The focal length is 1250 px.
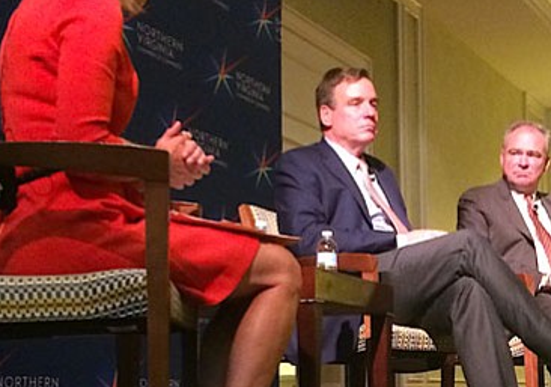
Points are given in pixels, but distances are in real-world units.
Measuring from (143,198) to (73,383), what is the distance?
86.3 inches

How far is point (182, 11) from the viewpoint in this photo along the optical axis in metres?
4.92

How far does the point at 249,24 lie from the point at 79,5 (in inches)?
137

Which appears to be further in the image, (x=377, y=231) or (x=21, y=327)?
(x=377, y=231)

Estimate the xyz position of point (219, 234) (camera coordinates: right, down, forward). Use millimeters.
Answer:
(-92, 66, 2039)

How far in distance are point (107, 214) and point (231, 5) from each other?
3.42 m

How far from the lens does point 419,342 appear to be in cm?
409

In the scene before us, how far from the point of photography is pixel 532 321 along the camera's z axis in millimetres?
3214

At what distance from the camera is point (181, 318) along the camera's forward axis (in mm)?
2012

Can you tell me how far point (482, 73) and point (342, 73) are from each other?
5.56m

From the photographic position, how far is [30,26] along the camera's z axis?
2021mm

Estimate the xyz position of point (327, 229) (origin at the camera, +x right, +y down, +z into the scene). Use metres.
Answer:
(0.14, 0.10, 3.46)

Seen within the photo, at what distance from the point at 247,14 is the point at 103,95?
11.6 ft

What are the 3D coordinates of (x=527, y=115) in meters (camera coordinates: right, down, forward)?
(2.01, -0.63, 10.19)

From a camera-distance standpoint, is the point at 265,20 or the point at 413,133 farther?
the point at 413,133

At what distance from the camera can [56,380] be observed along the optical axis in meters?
4.03

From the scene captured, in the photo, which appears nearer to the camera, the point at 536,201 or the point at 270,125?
the point at 536,201

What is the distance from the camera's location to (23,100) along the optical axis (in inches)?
79.6

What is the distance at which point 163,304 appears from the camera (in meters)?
1.89

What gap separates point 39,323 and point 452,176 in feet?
22.1

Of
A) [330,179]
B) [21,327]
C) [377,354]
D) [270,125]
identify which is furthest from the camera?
[270,125]

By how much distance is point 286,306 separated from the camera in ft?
6.91

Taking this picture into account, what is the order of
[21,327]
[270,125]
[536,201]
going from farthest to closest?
1. [270,125]
2. [536,201]
3. [21,327]
